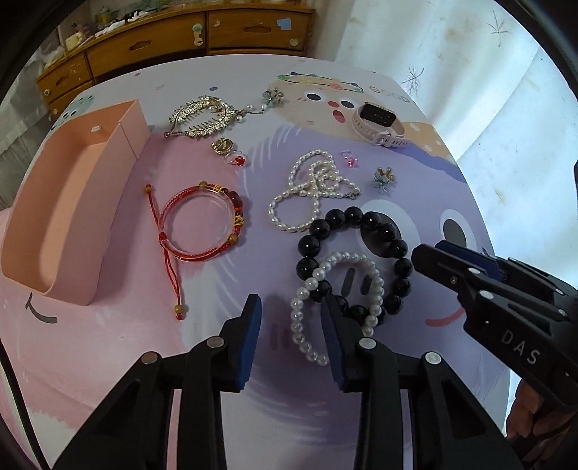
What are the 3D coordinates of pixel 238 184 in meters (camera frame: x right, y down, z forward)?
(-0.038, -0.048, 0.167)

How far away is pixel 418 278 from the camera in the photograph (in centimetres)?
16.1

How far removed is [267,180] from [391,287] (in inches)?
5.01

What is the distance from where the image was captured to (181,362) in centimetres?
7.1

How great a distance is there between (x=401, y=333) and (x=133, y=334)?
0.627 feet

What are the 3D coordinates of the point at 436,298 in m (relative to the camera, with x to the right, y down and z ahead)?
(0.127, 0.046, 0.156)

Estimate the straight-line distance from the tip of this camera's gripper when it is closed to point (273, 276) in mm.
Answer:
22

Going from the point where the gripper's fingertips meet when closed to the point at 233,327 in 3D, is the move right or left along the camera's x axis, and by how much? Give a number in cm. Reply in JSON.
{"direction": "left", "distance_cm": 2.2}

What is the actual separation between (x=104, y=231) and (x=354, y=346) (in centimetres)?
18.2

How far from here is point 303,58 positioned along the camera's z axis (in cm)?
29.1

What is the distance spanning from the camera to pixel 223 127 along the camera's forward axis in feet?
0.61

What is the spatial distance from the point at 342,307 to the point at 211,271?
8.8cm

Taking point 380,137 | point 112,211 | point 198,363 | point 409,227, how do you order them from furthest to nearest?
point 380,137 > point 409,227 > point 112,211 > point 198,363

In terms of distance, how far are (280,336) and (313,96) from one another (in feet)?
0.88

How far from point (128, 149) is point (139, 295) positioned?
12.6 cm

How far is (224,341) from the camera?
0.08 metres

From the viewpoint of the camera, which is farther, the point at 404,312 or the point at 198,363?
the point at 404,312

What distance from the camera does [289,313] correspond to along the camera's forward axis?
13.7 cm

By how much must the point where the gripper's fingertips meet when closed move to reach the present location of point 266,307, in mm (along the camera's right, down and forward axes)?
(-13, 4, 6)

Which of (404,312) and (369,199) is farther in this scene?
(369,199)

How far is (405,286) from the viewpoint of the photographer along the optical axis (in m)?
0.14

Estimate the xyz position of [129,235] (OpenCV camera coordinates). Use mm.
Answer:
(-120, -7, 138)

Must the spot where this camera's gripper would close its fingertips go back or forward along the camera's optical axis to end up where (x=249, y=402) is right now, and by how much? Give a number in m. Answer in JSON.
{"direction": "back", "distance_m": 0.019}

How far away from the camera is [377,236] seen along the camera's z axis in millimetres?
168

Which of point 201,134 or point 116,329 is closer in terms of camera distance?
point 116,329

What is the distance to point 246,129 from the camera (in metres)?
0.19

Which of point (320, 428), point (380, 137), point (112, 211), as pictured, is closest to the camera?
point (320, 428)
